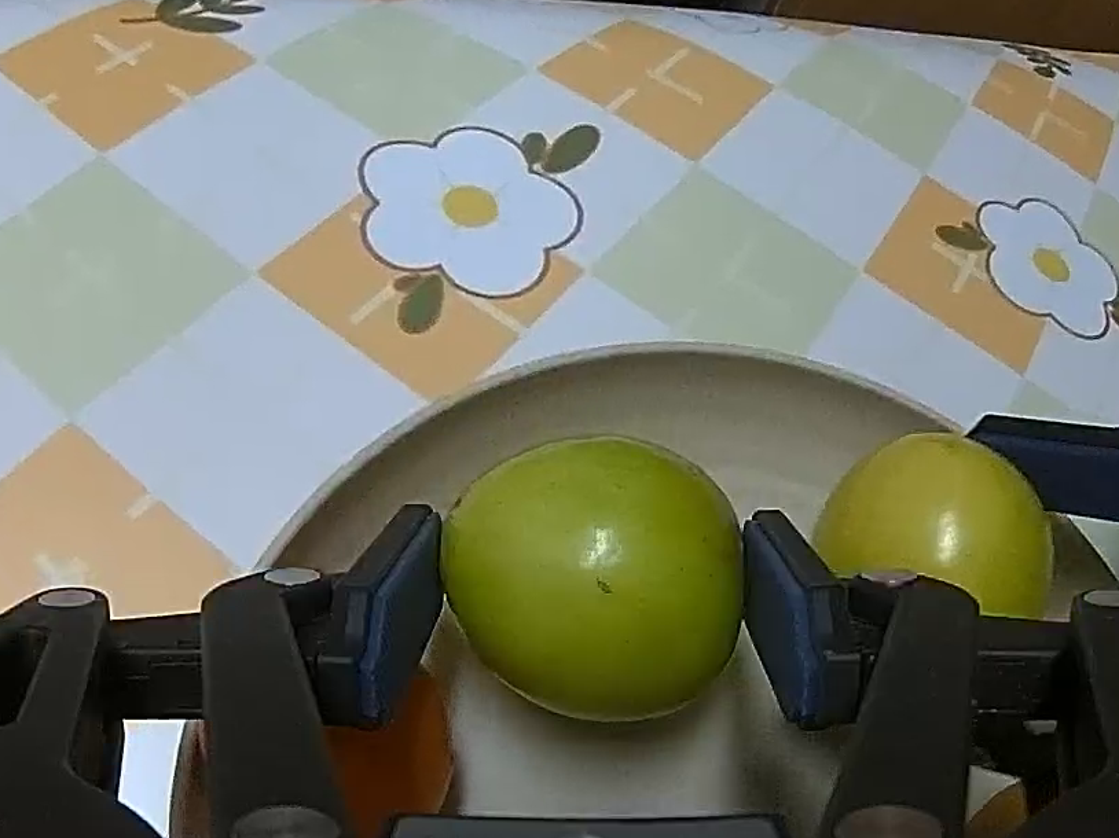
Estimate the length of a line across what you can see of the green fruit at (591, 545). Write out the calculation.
Real size ~ 4.3 cm
Edge pixels: (591, 438), (591, 720)
Size in pixels = 720 - 438 = 282 px
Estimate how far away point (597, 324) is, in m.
0.244
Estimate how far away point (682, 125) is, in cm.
29.7
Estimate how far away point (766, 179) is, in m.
0.291
